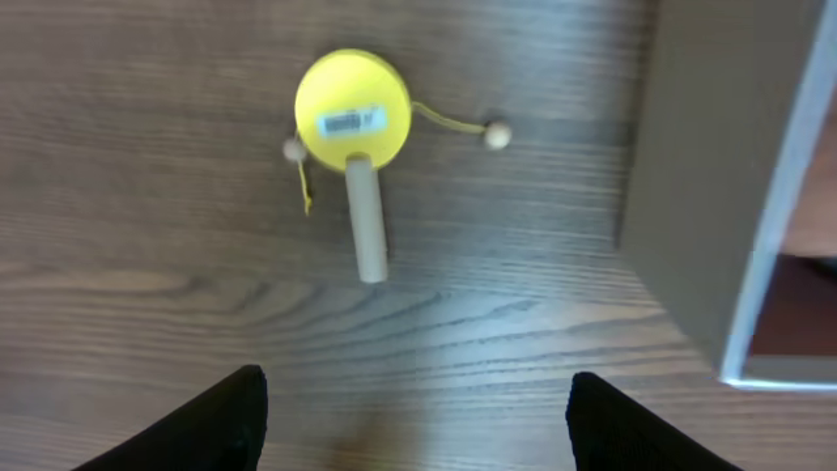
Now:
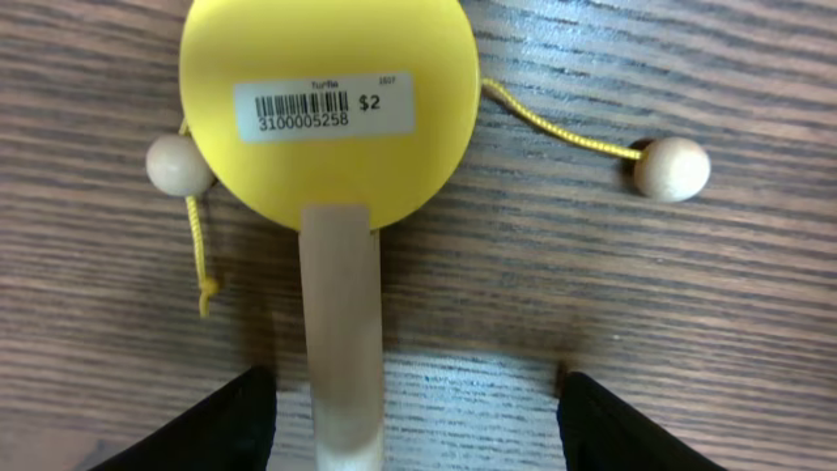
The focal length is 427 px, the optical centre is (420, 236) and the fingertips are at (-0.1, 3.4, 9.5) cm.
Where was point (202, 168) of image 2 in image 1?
[304, 149]
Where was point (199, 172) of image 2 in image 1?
[303, 151]
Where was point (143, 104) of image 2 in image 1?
[277, 124]
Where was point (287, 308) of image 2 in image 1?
[341, 210]
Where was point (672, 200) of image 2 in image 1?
[499, 149]
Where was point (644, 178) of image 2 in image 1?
[486, 140]
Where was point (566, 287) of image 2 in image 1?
[463, 192]
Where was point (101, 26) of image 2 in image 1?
[261, 94]
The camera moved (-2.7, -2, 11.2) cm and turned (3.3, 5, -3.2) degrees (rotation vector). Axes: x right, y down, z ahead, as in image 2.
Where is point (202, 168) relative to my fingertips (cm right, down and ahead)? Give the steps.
Match in image 1: (304, 149)
Lens distortion: small
With the camera's turn undone = (304, 149) rotated by (-3.3, -5, 3.2) degrees = (269, 165)
Disparity in x = 269 - 202 = 67 px
Pixels from centre = 269 - 420 = -151 px
Depth = (focal length * move right - pixels from centre * move ahead) / disparity = (427 * (-2.7) - (-151) * 11.2) / 67 = (-1152.9 - (-1691.2)) / 67 = 538.3 / 67 = 8.0 cm
Right of the camera = (x - centre x) * depth / focal length = (202 - 420) * 8.0 / 427 = -4.1 cm
Down from the camera = (y - centre y) * depth / focal length = (168 - 236) * 8.0 / 427 = -1.3 cm
From the fingertips = (right, down, depth) - fingertips = (-4.1, -1.3, 8.0) - (-0.1, 3.4, 9.5) = (-4.0, -4.7, -1.5) cm
Is that point where the fingertips would close? no
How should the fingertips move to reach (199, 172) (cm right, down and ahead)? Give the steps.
Match in image 1: (303, 151)
Lens distortion: small
With the camera's turn undone = (303, 151) rotated by (-3.3, -5, 3.2) degrees = (268, 167)
Disparity in x = 268 - 199 = 69 px
Pixels from centre = 268 - 420 = -152 px
Depth = (focal length * move right - pixels from centre * move ahead) / disparity = (427 * (-2.7) - (-152) * 11.2) / 69 = (-1152.9 - (-1702.4)) / 69 = 549.5 / 69 = 8.0 cm
Right of the camera = (x - centre x) * depth / focal length = (199 - 420) * 8.0 / 427 = -4.1 cm
Down from the camera = (y - centre y) * depth / focal length = (172 - 236) * 8.0 / 427 = -1.2 cm
From the fingertips = (right, down, depth) - fingertips = (-4.1, -1.2, 8.0) - (-0.1, 3.4, 9.5) = (-4.0, -4.6, -1.5) cm
Is that point where the fingertips would close? no
